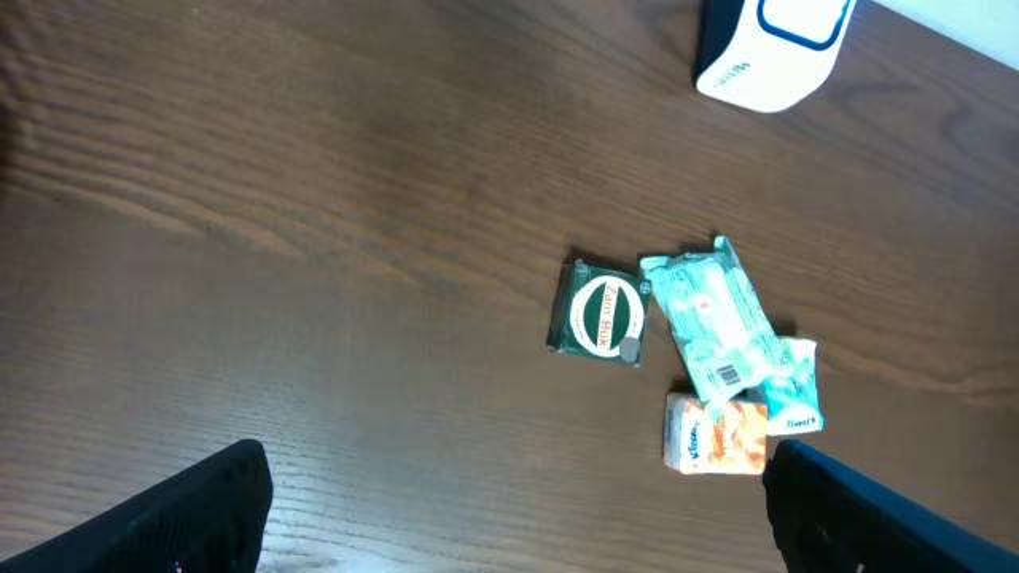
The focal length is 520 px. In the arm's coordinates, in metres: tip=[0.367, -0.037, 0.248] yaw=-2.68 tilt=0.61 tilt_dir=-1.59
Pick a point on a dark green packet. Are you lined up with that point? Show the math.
Dark green packet: pixel (602, 296)
Going straight down, the gripper lands at: (390, 368)
Gap right in the picture ≈ 0.139 m
Gap up in the picture ≈ 0.049 m
Picture right, in the arm's axes = (cos(yaw), sin(yaw)) = (cos(-2.68), sin(-2.68)) = (-0.895, -0.445)
Picture up, in the arm's axes = (-sin(yaw), cos(yaw)) = (0.445, -0.895)
Move = gap right · picture right + gap up · picture up = 0.139 · (-0.895, -0.445) + 0.049 · (0.445, -0.895) = (-0.103, -0.106) m
New position = tip + move = (0.367, -0.037) + (-0.103, -0.106) = (0.264, -0.143) m
Distance to move = √((-0.103)² + (-0.106)²) = 0.148 m
Lined up (within 0.02 m)? 0.148 ≥ 0.02, so no
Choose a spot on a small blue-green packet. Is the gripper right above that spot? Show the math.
Small blue-green packet: pixel (734, 352)
Going straight down, the gripper lands at: (390, 368)
Gap right in the picture ≈ 0.238 m
Gap up in the picture ≈ 0.012 m
Picture right, in the arm's axes = (cos(yaw), sin(yaw)) = (cos(-2.68), sin(-2.68)) = (-0.895, -0.445)
Picture up, in the arm's axes = (-sin(yaw), cos(yaw)) = (0.445, -0.895)
Move = gap right · picture right + gap up · picture up = 0.238 · (-0.895, -0.445) + 0.012 · (0.445, -0.895) = (-0.208, -0.117) m
New position = tip + move = (0.367, -0.037) + (-0.208, -0.117) = (0.159, -0.154) m
Distance to move = √((-0.208)² + (-0.117)²) = 0.239 m
Lined up (within 0.02 m)? 0.239 ≥ 0.02, so no
